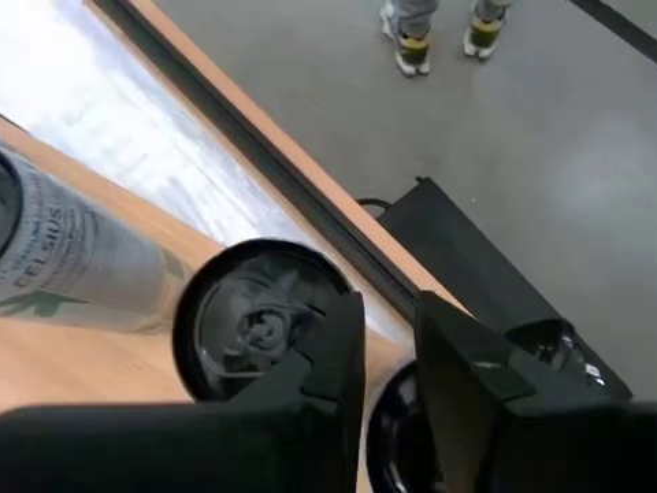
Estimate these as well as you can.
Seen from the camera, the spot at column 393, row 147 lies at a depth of 4.2ft.
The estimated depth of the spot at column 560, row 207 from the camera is 3.9ft.
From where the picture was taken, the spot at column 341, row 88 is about 4.4ft away.
